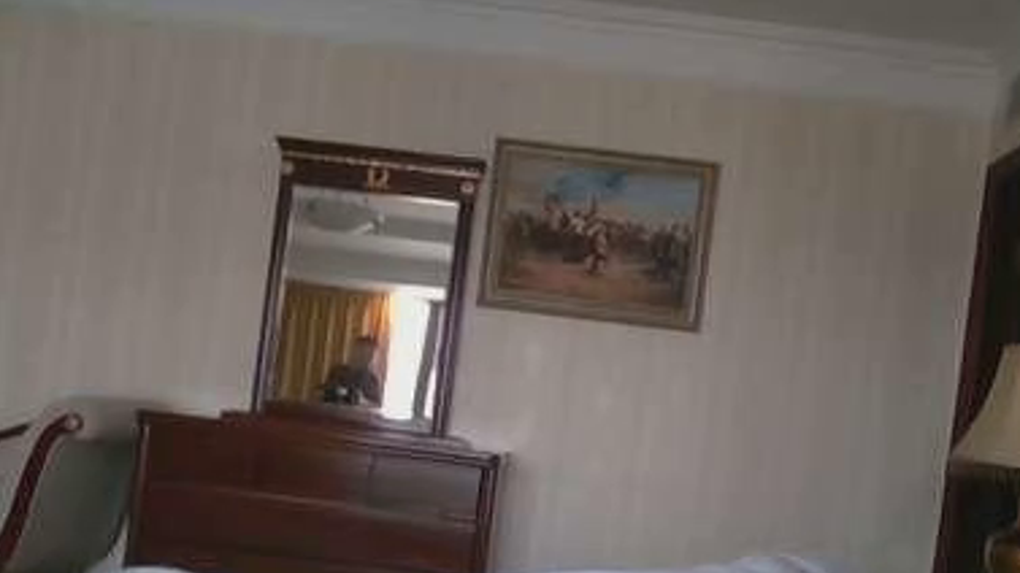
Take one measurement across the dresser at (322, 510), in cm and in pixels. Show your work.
Physical size ≈ 111.7 cm
Edges: (132, 485), (491, 533)
Size in pixels = sqrt((491 - 132)^2 + (533 - 485)^2) = 362 px
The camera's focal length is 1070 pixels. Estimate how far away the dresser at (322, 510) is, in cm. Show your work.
Distance from the camera = focal length * physical size / size in pixels = 1070 * 111.7 / 362 = 330.2 cm
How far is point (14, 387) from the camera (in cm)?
373.5
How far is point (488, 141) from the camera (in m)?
3.693
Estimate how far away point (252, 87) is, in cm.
371.2
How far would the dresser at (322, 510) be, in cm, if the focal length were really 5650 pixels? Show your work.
Distance from the camera = focal length * physical size / size in pixels = 5650 * 111.7 / 362 = 1743.4 cm
